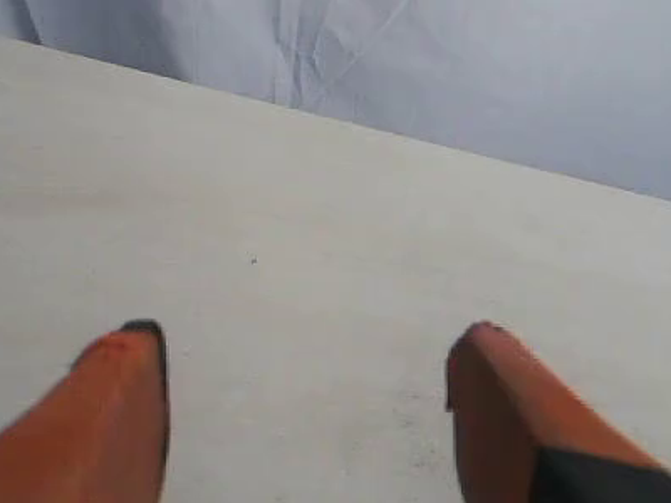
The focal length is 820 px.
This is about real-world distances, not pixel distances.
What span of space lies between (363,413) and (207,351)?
0.271 feet

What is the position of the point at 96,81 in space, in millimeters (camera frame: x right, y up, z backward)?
(-183, 130, -619)

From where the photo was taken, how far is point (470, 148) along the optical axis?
2.871 feet

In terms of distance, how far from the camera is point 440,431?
0.425 meters

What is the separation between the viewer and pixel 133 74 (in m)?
0.652

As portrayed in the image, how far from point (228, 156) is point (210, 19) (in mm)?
257

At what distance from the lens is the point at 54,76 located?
60.6 centimetres

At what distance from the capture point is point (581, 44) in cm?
81.6

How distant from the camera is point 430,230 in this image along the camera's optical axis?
0.593 m

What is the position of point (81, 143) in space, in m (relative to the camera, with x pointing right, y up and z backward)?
(-0.168, 0.071, -0.538)

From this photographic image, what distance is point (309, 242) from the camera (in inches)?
20.74

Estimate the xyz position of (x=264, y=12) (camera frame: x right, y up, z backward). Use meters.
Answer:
(-0.069, 0.232, -0.784)

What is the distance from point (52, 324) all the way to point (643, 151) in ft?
2.257

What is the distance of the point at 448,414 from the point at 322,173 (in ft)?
0.771

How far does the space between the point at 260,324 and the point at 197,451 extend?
96 mm

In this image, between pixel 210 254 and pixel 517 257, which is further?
pixel 517 257

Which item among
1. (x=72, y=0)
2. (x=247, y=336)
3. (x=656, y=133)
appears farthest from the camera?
(x=656, y=133)

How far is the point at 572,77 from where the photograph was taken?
83.5 centimetres

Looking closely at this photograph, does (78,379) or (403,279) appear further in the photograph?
(403,279)

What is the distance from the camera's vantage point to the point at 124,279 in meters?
0.440

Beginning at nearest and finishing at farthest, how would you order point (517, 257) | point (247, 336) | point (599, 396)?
point (247, 336), point (599, 396), point (517, 257)

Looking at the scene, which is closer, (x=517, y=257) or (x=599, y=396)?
(x=599, y=396)

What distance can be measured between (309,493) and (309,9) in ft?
1.763
